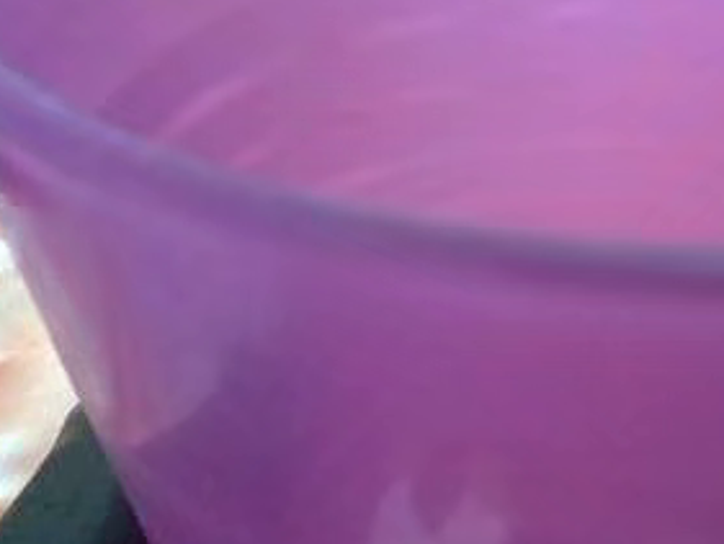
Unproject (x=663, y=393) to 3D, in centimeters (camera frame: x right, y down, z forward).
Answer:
(1.4, 0.5, 4.5)

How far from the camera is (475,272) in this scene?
0.044m

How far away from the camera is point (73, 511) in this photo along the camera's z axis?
6.8 cm

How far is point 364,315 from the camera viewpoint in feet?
0.154

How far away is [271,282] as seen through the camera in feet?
0.157

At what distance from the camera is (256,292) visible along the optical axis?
48mm

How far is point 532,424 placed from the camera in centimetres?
4.8

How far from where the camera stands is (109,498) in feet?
0.226

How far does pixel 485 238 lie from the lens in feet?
0.146

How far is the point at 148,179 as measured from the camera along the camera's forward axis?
0.158 ft
